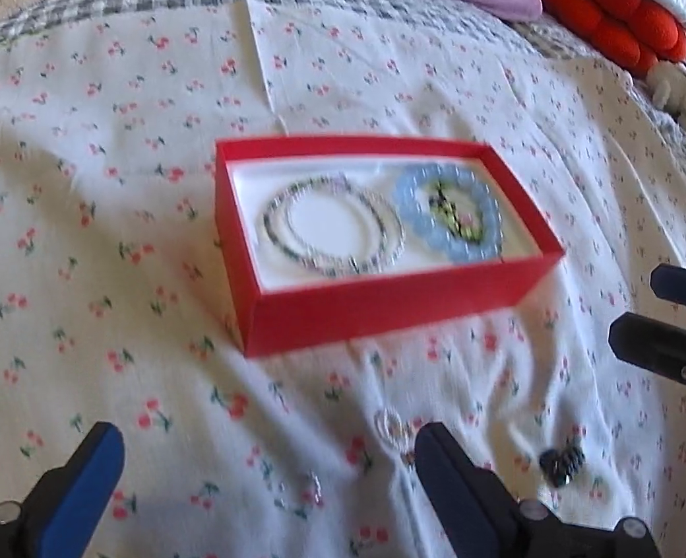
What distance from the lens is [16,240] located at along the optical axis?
0.580 ft

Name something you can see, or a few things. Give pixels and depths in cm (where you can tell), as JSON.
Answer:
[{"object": "clear ring", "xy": [392, 425]}, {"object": "small black clip", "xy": [562, 466], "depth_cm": 18.5}, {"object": "red box", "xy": [388, 307], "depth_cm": 18.4}, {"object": "clear-and-dark beaded bracelet", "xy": [269, 221]}, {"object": "pale blue bead bracelet", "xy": [408, 212]}, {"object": "cherry-print cloth", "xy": [19, 234], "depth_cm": 17.9}]

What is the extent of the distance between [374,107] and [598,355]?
0.25 m

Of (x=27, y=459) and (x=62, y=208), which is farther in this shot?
(x=62, y=208)

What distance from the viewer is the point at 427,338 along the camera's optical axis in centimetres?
21.4

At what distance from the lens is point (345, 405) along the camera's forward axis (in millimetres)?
184

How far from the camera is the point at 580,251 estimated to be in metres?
0.30

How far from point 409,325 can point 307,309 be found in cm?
7.0

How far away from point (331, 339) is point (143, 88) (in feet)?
0.79

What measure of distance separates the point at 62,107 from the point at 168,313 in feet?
0.67

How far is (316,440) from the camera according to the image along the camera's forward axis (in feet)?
0.57

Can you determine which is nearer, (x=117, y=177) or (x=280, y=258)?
(x=280, y=258)

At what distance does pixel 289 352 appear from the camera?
19.1 cm

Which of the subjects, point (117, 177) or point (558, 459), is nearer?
point (558, 459)

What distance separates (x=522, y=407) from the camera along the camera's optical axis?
0.683 feet

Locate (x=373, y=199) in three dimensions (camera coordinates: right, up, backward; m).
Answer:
(0.017, 0.042, -0.214)

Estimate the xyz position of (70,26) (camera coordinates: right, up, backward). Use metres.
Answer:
(-0.221, 0.234, -0.245)

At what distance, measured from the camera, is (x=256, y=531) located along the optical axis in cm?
14.2
